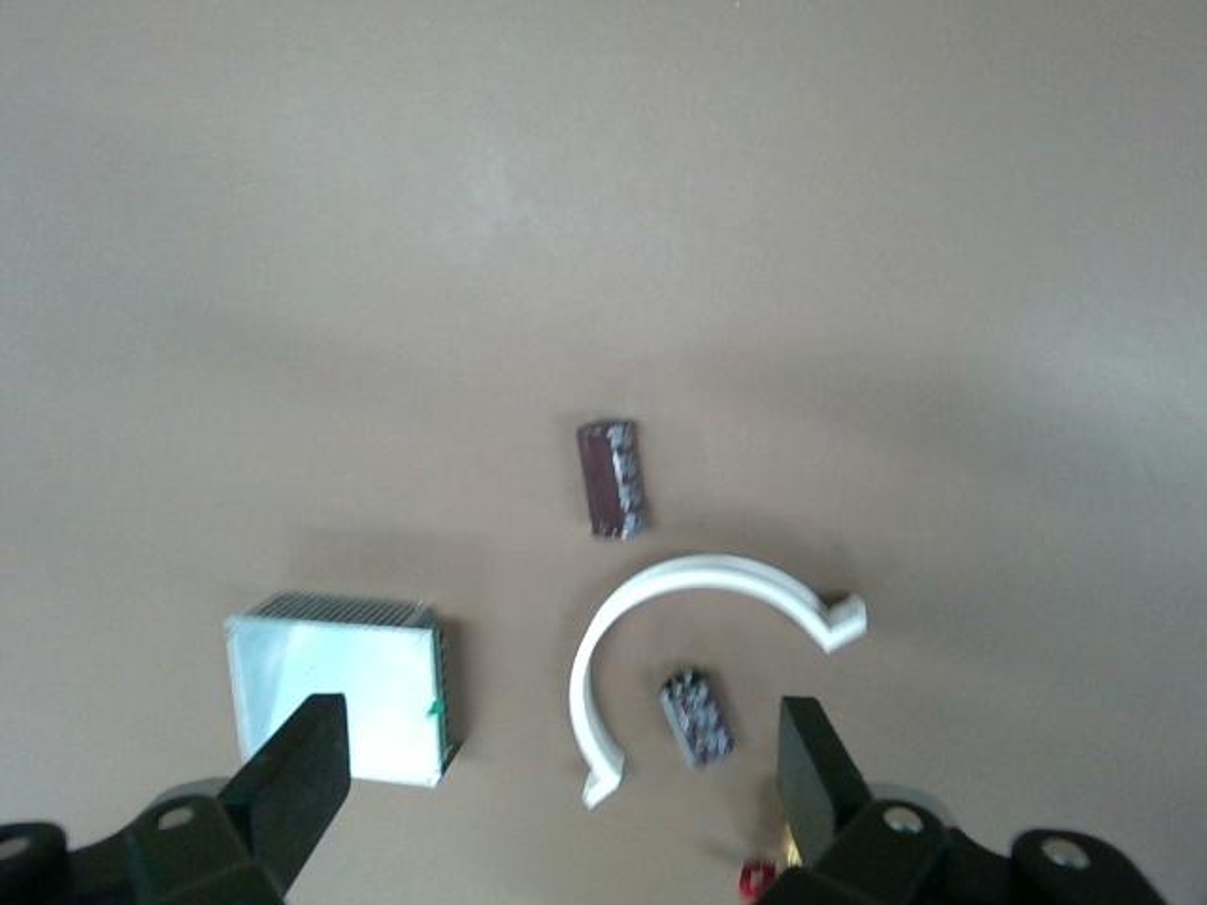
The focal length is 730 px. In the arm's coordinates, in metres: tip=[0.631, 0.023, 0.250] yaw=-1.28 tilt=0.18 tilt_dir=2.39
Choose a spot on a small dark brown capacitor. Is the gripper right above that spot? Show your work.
Small dark brown capacitor: pixel (613, 477)
Where the gripper would land: (661, 490)
Error right in the picture ≈ -0.023 m
Error up in the picture ≈ 0.012 m
Picture right, in the arm's axes = (cos(yaw), sin(yaw)) = (cos(-1.28), sin(-1.28)) = (0.287, -0.958)
Picture up, in the arm's axes = (-sin(yaw), cos(yaw)) = (0.958, 0.287)
Move = error right × picture right + error up × picture up = -0.023 × (0.287, -0.958) + 0.012 × (0.958, 0.287) = (0.005, 0.025) m
New position = tip + move = (0.631, 0.023) + (0.005, 0.025) = (0.636, 0.048) m
Distance to move = √(0.005² + 0.025²) = 0.025 m
Lined up (within 0.02 m)? 0.025 ≥ 0.02, so no
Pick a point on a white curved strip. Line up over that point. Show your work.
White curved strip: pixel (634, 594)
Where the gripper would land: (661, 490)
Error right in the picture ≈ -0.013 m
Error up in the picture ≈ -0.055 m
Picture right, in the arm's axes = (cos(yaw), sin(yaw)) = (cos(-1.28), sin(-1.28)) = (0.287, -0.958)
Picture up, in the arm's axes = (-sin(yaw), cos(yaw)) = (0.958, 0.287)
Move = error right × picture right + error up × picture up = -0.013 × (0.287, -0.958) + (-0.055) × (0.958, 0.287) = (-0.056, -0.003) m
New position = tip + move = (0.631, 0.023) + (-0.056, -0.003) = (0.575, 0.020) m
Distance to move = √((-0.056)² + (-0.003)²) = 0.056 m
Lined up before the move (within 0.02 m)? 0.056 ≥ 0.02, so no
